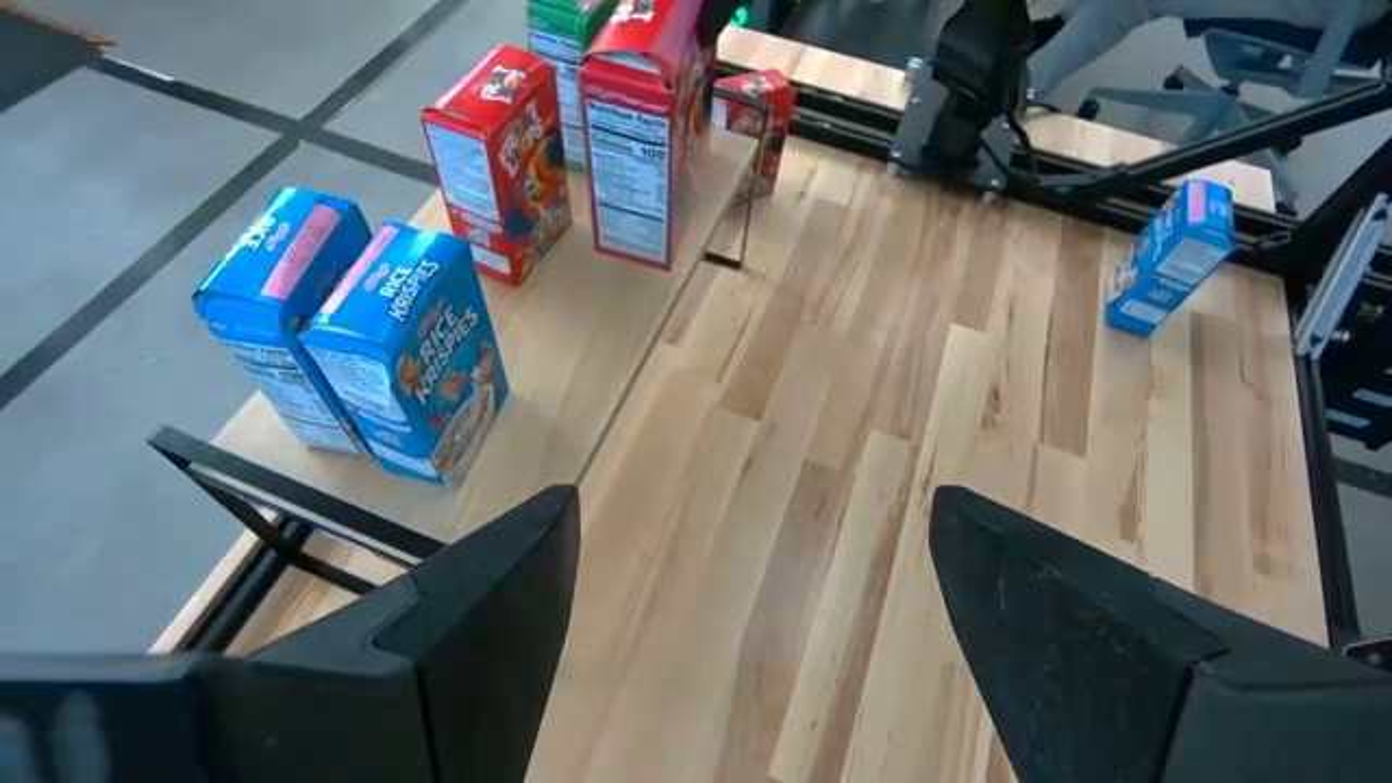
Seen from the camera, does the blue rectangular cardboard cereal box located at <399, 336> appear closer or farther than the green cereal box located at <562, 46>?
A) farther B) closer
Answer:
B
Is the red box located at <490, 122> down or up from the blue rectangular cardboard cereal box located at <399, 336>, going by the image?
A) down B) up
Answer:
B
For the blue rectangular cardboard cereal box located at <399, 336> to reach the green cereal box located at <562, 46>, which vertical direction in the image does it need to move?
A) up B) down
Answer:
A
